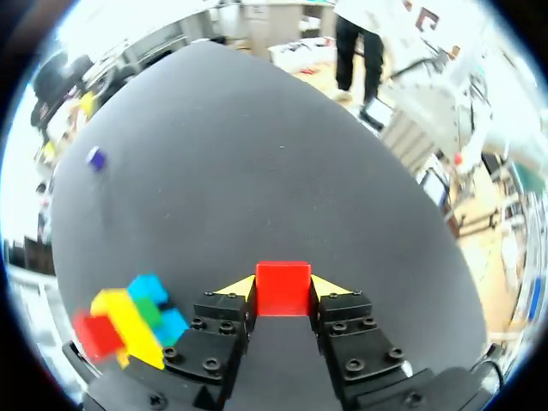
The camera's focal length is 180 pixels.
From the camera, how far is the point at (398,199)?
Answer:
Its depth is about 0.186 m.
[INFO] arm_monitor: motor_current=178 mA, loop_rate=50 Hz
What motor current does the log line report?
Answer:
The log line reports a motor current of 178 mA.
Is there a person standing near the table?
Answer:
Yes, there is.
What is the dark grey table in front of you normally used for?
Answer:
Holding things up to work on.
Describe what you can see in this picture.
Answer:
A black gripper with yellow tips holds a red block over a dark grey table, with a cluster of colourful blocks at the lower left, a small purple object further back, and a cluttered room behind.
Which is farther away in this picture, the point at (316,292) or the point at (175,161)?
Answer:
Farther: the point at (175,161)
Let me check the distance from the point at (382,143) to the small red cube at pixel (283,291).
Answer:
That's roughly 0.233 m.
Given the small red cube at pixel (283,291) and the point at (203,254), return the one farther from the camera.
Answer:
The point at (203,254) is more distant.
